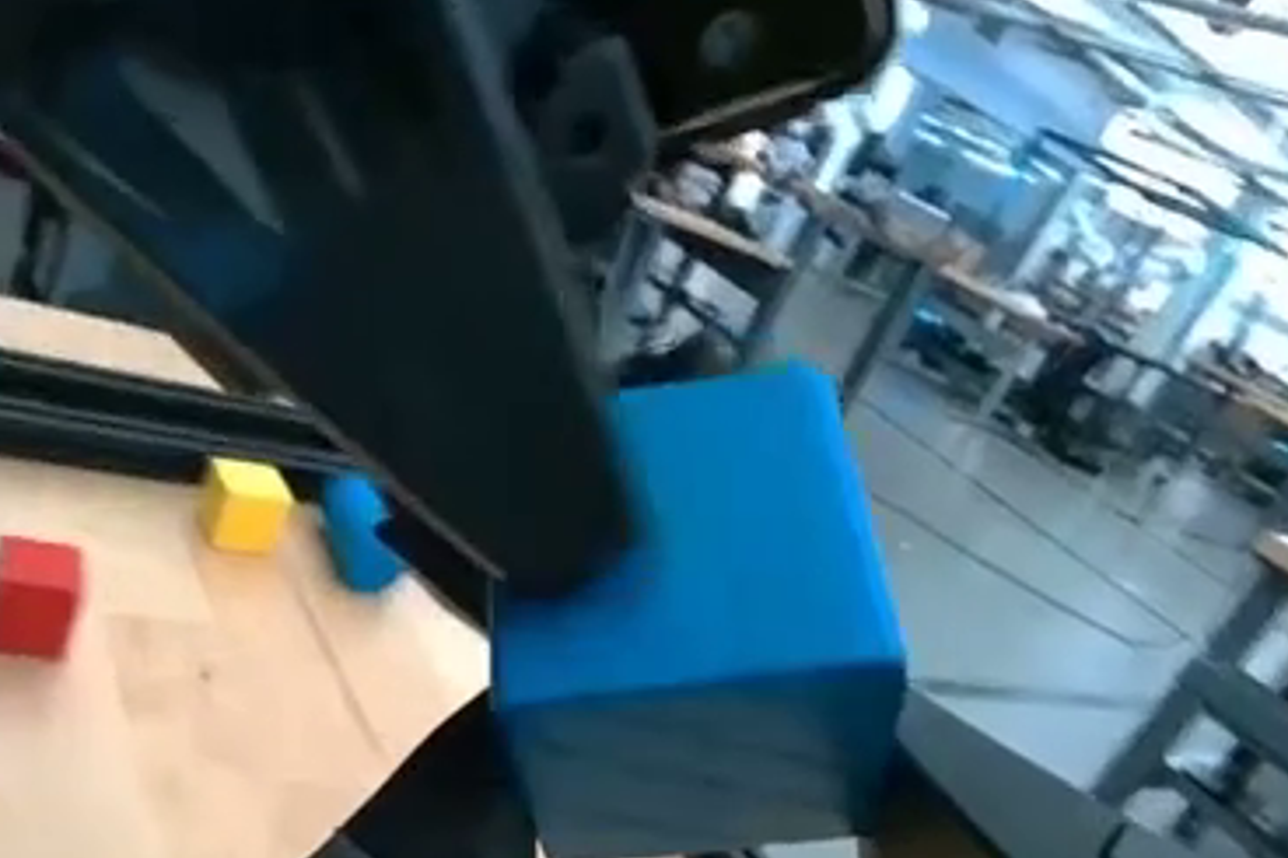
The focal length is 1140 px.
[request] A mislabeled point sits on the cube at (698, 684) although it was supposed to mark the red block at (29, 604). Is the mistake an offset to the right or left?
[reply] right
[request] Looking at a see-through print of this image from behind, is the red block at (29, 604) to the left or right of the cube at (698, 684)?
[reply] right
